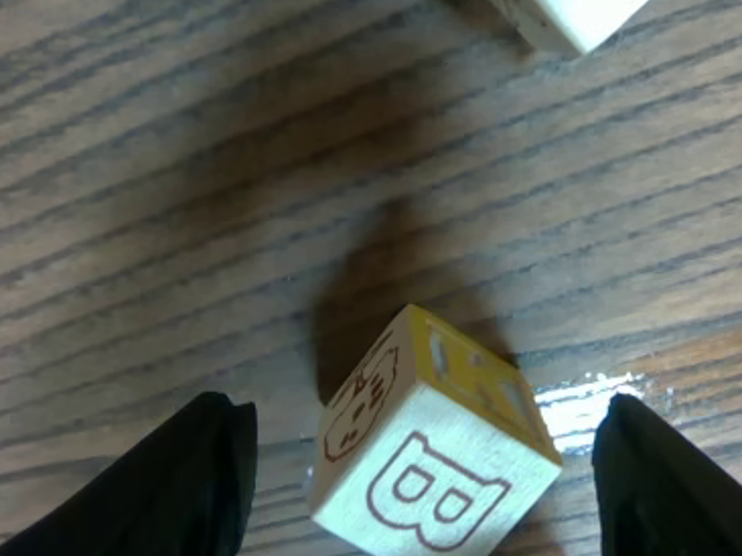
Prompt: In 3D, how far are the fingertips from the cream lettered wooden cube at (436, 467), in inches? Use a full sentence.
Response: The Euclidean distance from the gripper fingertips to the cream lettered wooden cube at (436, 467) is 0.5 in.

